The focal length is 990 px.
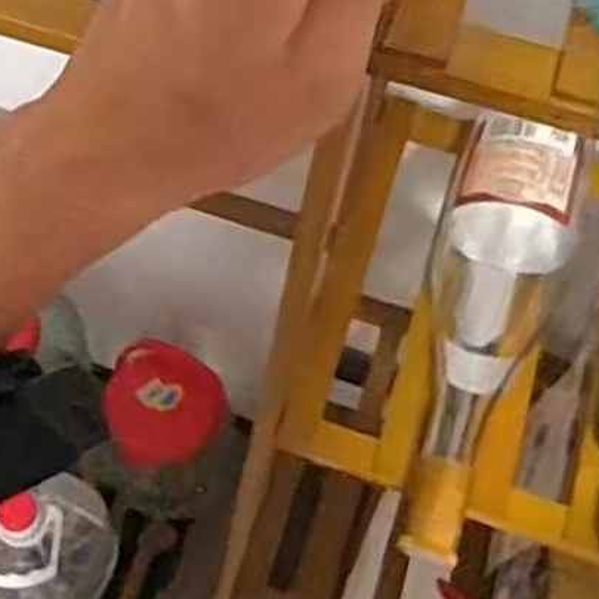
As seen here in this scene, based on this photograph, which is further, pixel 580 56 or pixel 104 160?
pixel 580 56

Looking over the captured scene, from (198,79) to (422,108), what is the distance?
424 mm

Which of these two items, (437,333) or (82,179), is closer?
(82,179)

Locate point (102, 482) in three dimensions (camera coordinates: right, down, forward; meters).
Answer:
(-0.273, 0.253, 1.376)

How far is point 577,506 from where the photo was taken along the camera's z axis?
0.576 meters

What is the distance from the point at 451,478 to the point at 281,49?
0.328m

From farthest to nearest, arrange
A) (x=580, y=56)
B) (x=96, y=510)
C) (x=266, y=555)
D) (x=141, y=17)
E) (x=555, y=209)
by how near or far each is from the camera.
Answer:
(x=96, y=510)
(x=266, y=555)
(x=555, y=209)
(x=580, y=56)
(x=141, y=17)

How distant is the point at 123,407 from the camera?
1.210 meters

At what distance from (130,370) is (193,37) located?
0.992 meters

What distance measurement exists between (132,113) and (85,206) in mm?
31

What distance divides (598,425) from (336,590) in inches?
18.80

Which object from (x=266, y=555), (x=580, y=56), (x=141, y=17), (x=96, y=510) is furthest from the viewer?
(x=96, y=510)

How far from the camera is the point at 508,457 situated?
1.880 feet

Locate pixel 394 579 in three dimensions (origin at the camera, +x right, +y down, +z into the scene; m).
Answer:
(0.074, 0.226, 0.847)

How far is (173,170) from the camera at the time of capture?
26.8 centimetres

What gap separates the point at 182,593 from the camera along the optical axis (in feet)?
4.348

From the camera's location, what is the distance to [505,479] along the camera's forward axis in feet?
1.870

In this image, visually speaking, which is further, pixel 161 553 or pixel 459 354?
pixel 161 553

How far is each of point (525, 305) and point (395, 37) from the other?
0.332 meters

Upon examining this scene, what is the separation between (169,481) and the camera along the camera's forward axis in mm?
1232

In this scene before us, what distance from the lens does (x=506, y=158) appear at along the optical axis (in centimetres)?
56.8

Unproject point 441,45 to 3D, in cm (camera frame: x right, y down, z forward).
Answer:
(4.5, -8.2, 32.2)

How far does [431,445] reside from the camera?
55.1 centimetres
